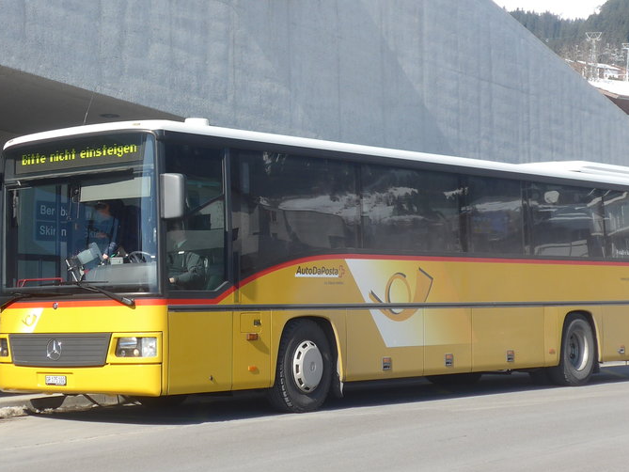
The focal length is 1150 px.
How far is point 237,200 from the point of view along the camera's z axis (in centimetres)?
1253

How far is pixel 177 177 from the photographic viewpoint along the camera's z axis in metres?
11.5

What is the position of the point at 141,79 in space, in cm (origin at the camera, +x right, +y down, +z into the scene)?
(-252, -228, 1666)

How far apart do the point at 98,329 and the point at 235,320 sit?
1487 millimetres

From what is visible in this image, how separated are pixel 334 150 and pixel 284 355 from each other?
2.54 meters

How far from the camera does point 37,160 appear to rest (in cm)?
1255

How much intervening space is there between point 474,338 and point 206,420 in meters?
4.58

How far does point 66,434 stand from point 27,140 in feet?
10.8

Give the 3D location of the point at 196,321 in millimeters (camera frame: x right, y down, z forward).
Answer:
(-1228, 880, 11971)

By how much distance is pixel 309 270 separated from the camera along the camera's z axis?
13.4 meters

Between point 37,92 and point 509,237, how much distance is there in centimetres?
695

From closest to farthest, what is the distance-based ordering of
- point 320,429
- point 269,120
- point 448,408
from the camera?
point 320,429
point 448,408
point 269,120

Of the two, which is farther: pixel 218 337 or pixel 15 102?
pixel 15 102

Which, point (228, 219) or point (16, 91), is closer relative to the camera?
point (228, 219)

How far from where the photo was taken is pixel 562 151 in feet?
104

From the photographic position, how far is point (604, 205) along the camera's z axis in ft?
60.6

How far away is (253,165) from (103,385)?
9.59ft

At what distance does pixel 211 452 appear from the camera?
10181mm

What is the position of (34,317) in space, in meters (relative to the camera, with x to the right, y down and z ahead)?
(-3.02, 0.88, 12.38)

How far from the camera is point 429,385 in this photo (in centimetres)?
1833

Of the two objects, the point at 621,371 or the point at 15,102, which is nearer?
the point at 15,102

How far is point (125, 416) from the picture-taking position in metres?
13.2

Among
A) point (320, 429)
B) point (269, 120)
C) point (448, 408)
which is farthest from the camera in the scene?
point (269, 120)
